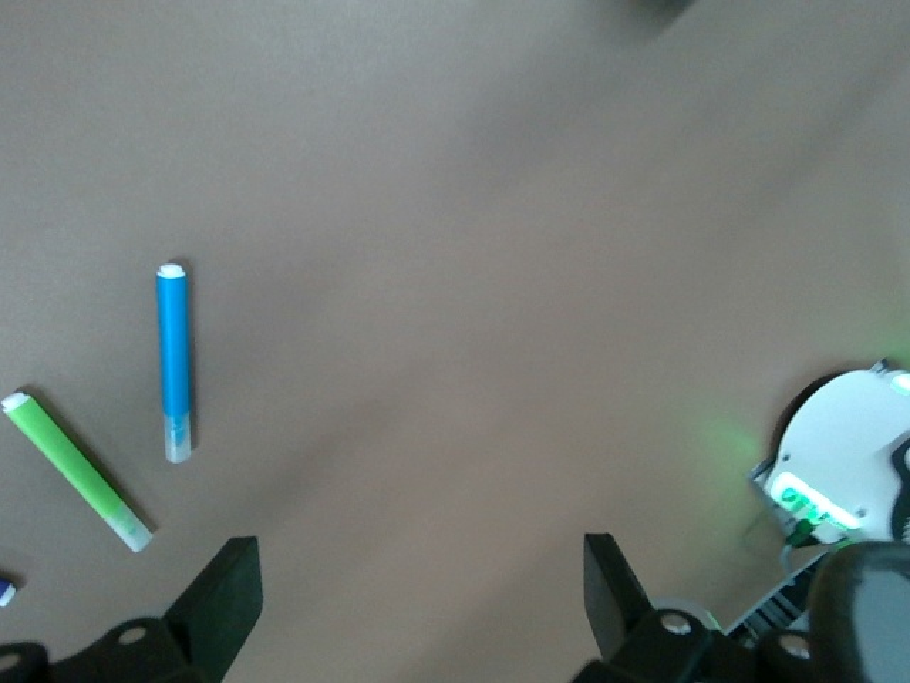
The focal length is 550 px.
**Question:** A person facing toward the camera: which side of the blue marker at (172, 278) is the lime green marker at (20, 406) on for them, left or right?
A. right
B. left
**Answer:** A.

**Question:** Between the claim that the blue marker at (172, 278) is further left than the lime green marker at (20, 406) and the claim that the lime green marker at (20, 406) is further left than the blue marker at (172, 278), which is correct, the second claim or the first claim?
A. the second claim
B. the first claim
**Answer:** A.

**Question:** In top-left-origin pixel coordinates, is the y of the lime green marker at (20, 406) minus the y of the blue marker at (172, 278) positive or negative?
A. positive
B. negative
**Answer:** A.

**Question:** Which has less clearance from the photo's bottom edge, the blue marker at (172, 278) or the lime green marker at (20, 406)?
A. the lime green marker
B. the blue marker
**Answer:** A.

